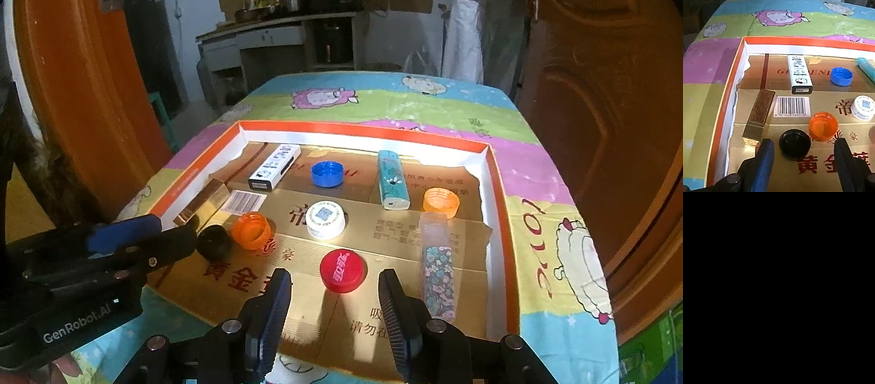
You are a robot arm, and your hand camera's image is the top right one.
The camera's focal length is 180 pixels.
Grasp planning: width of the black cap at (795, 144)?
30 mm
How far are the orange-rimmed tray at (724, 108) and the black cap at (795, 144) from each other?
80 mm
